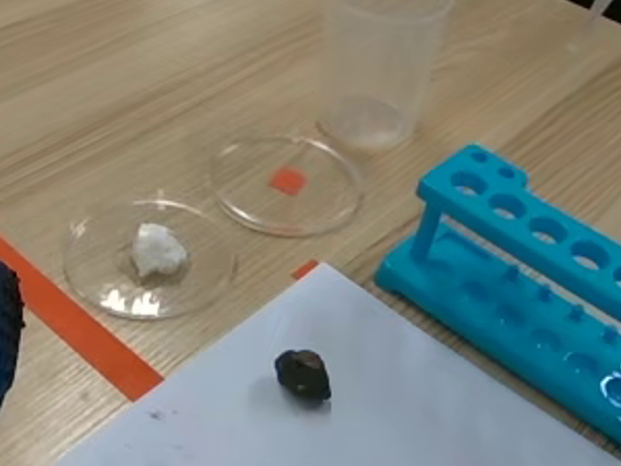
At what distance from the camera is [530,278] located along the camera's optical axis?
462 mm

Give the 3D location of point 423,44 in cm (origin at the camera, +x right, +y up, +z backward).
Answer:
(6.6, 11.1, -49.6)

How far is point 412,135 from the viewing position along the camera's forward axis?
56.2cm

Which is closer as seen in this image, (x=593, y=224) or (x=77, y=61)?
(x=593, y=224)

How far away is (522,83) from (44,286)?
394mm

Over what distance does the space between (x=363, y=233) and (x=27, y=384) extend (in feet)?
0.687

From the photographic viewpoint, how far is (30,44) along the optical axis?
1.919 feet

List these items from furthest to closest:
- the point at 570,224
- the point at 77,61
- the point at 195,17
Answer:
the point at 195,17, the point at 77,61, the point at 570,224

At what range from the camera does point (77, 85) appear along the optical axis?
0.555 m

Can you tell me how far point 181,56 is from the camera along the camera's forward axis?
1.964 ft

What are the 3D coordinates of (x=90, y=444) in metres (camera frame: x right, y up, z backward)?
(-0.098, -0.094, -0.351)

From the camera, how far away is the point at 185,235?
458 mm

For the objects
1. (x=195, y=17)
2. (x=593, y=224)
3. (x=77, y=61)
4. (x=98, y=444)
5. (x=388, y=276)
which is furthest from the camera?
(x=195, y=17)

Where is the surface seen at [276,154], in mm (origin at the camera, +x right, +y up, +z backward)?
(-22, 49, -525)

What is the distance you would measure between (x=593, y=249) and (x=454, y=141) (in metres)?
0.196

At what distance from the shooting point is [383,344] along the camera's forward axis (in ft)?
1.368

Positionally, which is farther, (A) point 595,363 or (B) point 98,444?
(A) point 595,363

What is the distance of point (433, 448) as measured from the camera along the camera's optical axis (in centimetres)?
37.4

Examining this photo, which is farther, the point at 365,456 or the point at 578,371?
the point at 578,371

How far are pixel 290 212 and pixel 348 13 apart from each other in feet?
0.389

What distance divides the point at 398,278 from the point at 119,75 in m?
0.260

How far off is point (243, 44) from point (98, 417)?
13.65 inches

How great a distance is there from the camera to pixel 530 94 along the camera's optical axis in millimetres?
623
